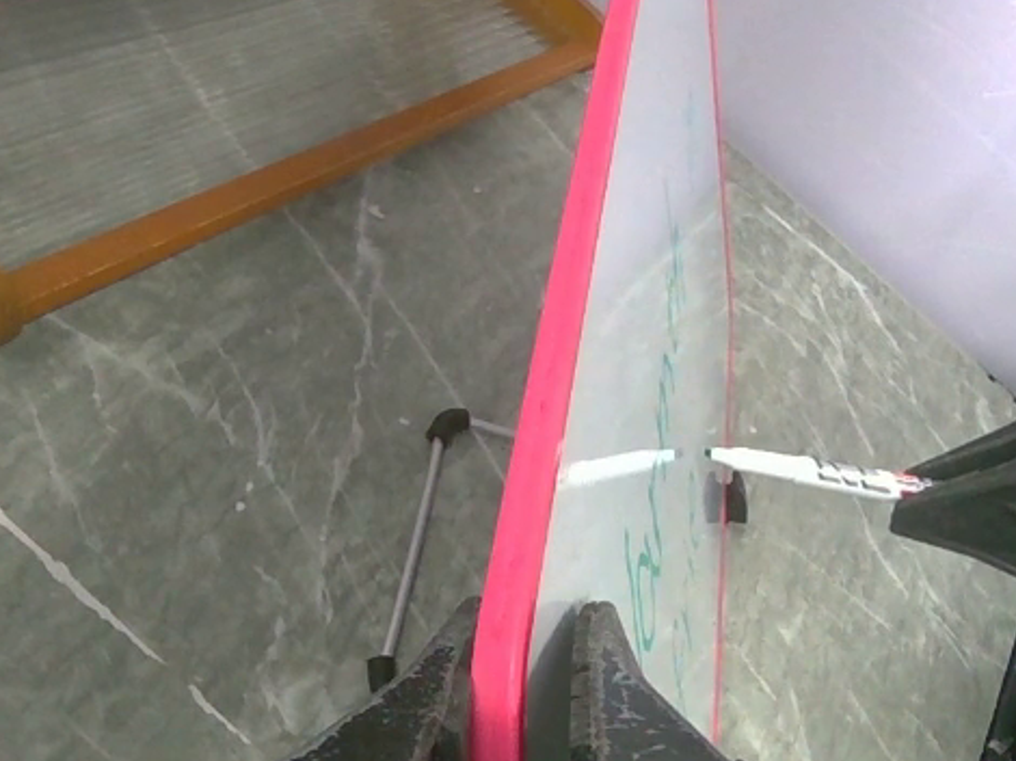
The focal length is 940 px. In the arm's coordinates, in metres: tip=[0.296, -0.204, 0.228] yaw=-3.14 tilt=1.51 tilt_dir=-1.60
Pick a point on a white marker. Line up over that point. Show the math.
White marker: pixel (874, 483)
Going straight down, the gripper lands at: (538, 619)
Gap right in the picture ≈ 0.144 m
Gap up in the picture ≈ 0.116 m
Picture right, in the arm's axes = (cos(yaw), sin(yaw)) = (cos(-3.14), sin(-3.14)) = (-1.000, -0.002)
Picture up, in the arm's axes = (-sin(yaw), cos(yaw)) = (0.002, -1.000)
Move = gap right × picture right + gap up × picture up = 0.144 × (-1.000, -0.002) + 0.116 × (0.002, -1.000) = (-0.144, -0.116) m
Goal = tip + move = (0.296, -0.204) + (-0.144, -0.116) = (0.152, -0.320) m
Distance to move = √((-0.144)² + (-0.116)²) = 0.185 m
Lined up to begin with (within 0.02 m)? 0.185 ≥ 0.02, so no
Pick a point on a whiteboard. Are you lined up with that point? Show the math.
Whiteboard: pixel (608, 530)
Going straight down, the gripper lands at: (538, 619)
Gap right in the picture ≈ 0.009 m
Gap up in the picture ≈ 0.015 m
Picture right, in the arm's axes = (cos(yaw), sin(yaw)) = (cos(-3.14), sin(-3.14)) = (-1.000, -0.002)
Picture up, in the arm's axes = (-sin(yaw), cos(yaw)) = (0.002, -1.000)
Move = gap right × picture right + gap up × picture up = 0.009 × (-1.000, -0.002) + 0.015 × (0.002, -1.000) = (-0.009, -0.015) m
Goal = tip + move = (0.296, -0.204) + (-0.009, -0.015) = (0.287, -0.219) m
Distance to move = √((-0.009)² + (-0.015)²) = 0.017 m
Lined up (within 0.02 m)? 0.017 < 0.02, so yes
